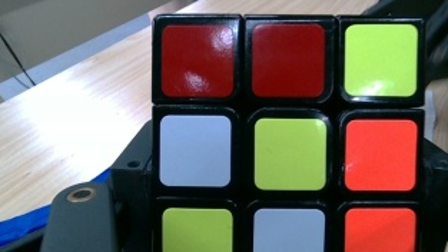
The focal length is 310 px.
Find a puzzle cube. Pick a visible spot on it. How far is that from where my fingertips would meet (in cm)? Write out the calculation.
Where the fingertips would meet: pixel (266, 148), depth ≈ 11.2 cm
Puzzle cube: pixel (288, 148), depth ≈ 6.9 cm
Forward = object depth - fingertip depth = 6.9 - 11.2 = -4.3 cm
Right of the fingertips ≈ 0.1 cm
Down from the fingertips ≈ -0.2 cm
Distance = √(forward² + right² + down²) = √((-4.3)² + 0.1² + (-0.2)²) = 4.3 cm
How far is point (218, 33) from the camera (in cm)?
6.9
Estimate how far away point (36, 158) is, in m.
0.294
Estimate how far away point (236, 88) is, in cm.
7.0
